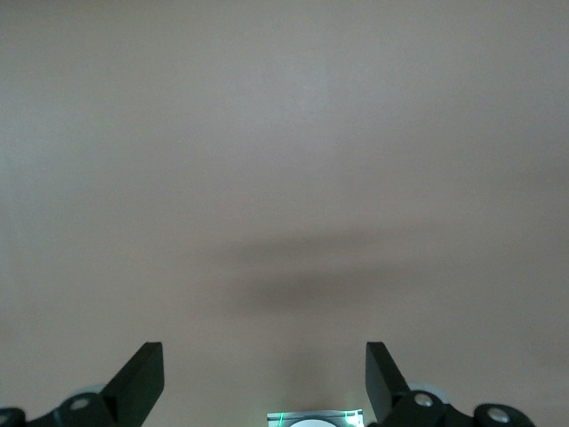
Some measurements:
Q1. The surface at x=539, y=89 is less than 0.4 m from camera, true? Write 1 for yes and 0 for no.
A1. 0

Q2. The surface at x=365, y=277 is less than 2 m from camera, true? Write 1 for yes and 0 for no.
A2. 1

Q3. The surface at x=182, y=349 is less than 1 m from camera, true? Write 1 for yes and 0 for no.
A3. 1

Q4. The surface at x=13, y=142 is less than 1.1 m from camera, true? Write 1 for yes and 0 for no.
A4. 1

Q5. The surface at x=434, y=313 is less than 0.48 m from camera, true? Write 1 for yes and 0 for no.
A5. 0

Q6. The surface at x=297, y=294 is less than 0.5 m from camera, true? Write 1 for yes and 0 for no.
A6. 0

